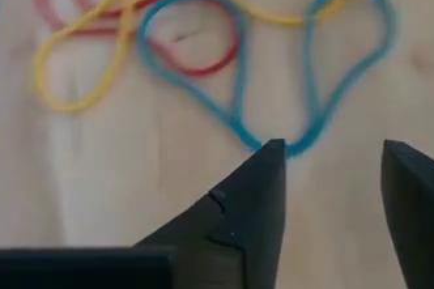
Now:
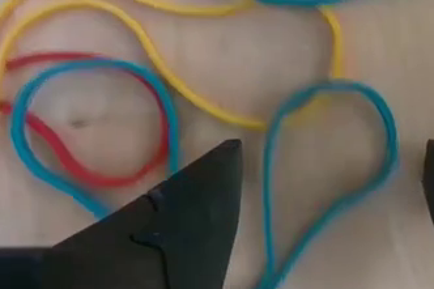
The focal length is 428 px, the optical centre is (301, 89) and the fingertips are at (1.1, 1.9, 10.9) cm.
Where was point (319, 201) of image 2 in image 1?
[344, 68]
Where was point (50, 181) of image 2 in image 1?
[163, 76]
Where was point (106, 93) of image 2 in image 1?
[196, 17]
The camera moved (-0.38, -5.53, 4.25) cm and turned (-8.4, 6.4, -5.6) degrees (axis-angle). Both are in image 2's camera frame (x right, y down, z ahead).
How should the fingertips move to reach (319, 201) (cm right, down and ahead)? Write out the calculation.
In image 1: (344, 68)
Lens distortion: small
With the camera's turn undone = (344, 68) rotated by (8.4, -6.4, 5.6) degrees = (301, 7)
Parallax in y = 7 - 201 = -194 px
Pixels from centre = 7 - 89 = -82 px
Depth = (focal length * move down - pixels from centre * move ahead) / parallax = (428 * (-5.53) - (-82) * 4.25) / (-194) = (-2366.84 - (-348.5)) / (-194) = -2018.34 / (-194) = 10.4 cm
Right of the camera = (x - centre x) * depth / focal length = (319 - 301) * 10.4 / 428 = 0.4 cm
Down from the camera = (y - centre y) * depth / focal length = (201 - 89) * 10.4 / 428 = 2.7 cm
From the fingertips = (right, down, depth) - fingertips = (0.4, 2.7, 10.4) - (1.1, 1.9, 10.9) = (-0.7, 0.8, -0.5) cm
Would closing now pinch that exact spot? yes
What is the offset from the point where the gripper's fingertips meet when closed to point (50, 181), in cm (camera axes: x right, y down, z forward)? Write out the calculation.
In image 1: (163, 76)
Lens distortion: small
With the camera's turn undone = (163, 76) rotated by (8.4, -6.4, 5.6) degrees = (110, -6)
Parallax in y = -6 - 181 = -187 px
Pixels from centre = -6 - 89 = -95 px
Depth = (focal length * move down - pixels from centre * move ahead) / parallax = (428 * (-5.53) - (-95) * 4.25) / (-187) = (-2366.84 - (-403.75)) / (-187) = -1963.09 / (-187) = 10.5 cm
Right of the camera = (x - centre x) * depth / focal length = (50 - 301) * 10.5 / 428 = -6.2 cm
Down from the camera = (y - centre y) * depth / focal length = (181 - 89) * 10.5 / 428 = 2.3 cm
From the fingertips = (right, down, depth) - fingertips = (-6.2, 2.3, 10.5) - (1.1, 1.9, 10.9) = (-7.3, 0.4, -0.4) cm
Would closing now pinch that exact spot? no
